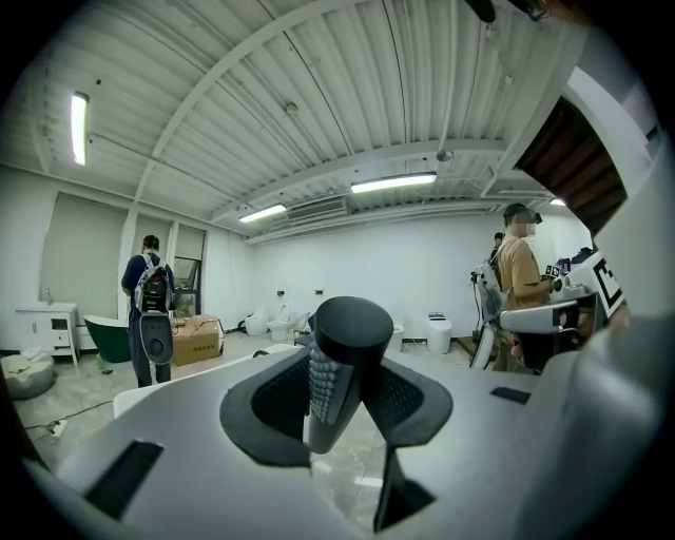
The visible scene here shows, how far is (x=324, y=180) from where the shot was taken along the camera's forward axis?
2396 mm

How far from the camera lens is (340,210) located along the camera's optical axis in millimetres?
2926

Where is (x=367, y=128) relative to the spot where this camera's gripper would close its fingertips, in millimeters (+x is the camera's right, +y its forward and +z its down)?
(375, 1307, -1691)

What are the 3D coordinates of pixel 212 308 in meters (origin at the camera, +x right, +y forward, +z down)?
(-2.915, 3.229, 0.880)

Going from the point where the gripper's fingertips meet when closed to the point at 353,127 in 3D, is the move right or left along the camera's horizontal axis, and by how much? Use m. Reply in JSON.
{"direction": "right", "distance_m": 0.217}

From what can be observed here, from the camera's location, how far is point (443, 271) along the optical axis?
9.157 ft

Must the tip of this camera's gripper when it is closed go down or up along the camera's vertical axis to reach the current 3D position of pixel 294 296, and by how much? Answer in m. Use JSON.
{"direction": "down", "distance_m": 0.579}

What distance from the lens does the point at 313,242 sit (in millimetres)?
3864

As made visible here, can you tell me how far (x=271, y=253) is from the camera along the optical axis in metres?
4.304

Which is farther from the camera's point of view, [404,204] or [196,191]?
[404,204]

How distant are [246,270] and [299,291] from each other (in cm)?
176.0

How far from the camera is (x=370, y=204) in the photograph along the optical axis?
10.445 feet

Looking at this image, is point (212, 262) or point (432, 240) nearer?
point (432, 240)

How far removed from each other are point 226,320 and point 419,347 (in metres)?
4.420

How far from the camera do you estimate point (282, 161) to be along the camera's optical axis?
1896 mm

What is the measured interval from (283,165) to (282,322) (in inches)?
123.01

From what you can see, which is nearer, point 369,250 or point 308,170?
point 308,170

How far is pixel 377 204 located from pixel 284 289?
3064mm

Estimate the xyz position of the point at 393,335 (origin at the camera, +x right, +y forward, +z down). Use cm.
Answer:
(101.1, 247.1, 107.9)

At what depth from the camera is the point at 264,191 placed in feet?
7.787

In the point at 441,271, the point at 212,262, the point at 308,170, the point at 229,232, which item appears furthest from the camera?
the point at 229,232

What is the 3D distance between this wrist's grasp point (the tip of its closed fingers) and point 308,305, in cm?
378.2

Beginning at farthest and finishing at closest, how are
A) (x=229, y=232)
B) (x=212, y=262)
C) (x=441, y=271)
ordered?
(x=229, y=232) > (x=212, y=262) > (x=441, y=271)

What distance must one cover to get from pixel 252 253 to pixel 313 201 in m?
2.793

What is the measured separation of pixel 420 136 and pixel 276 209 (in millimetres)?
2454

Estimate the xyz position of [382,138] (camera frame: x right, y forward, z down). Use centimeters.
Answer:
(59.1, 155.5, -162.9)

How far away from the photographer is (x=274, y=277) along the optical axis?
164.71 inches
